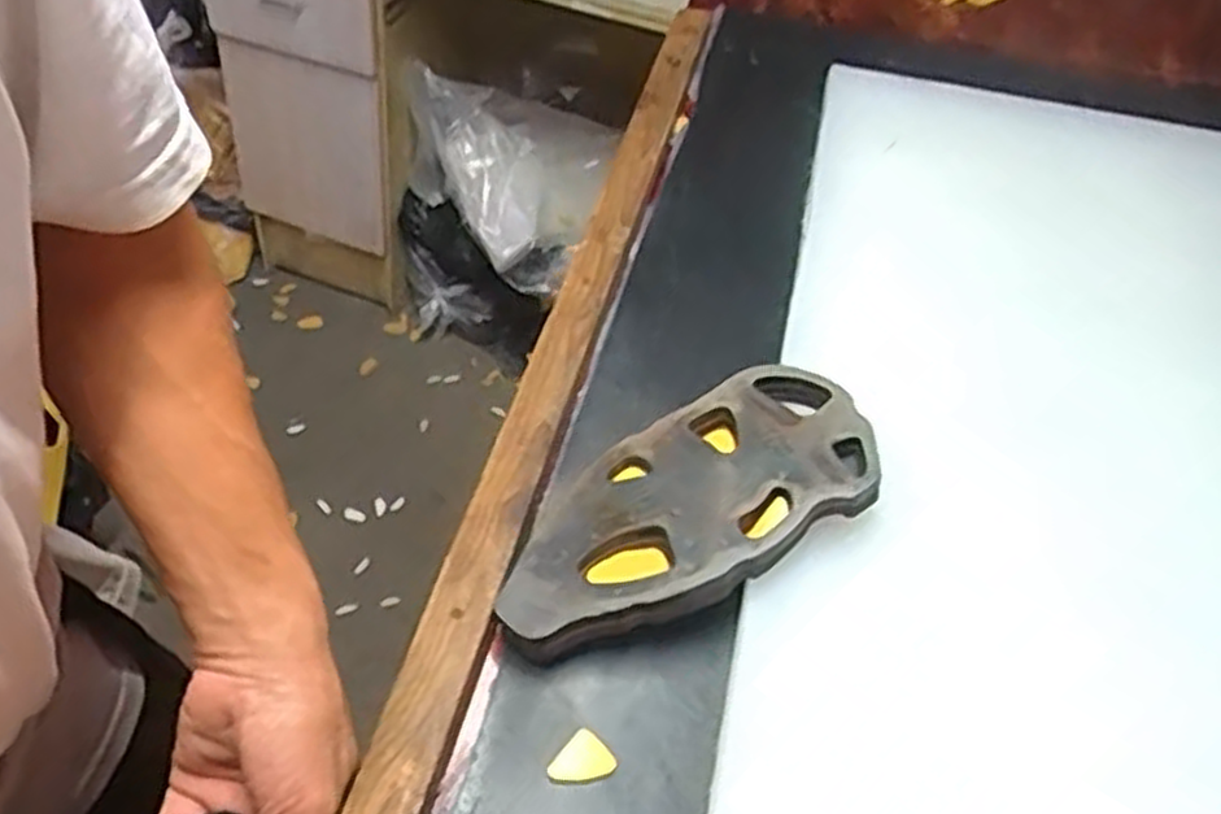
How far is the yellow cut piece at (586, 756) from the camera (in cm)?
45.0
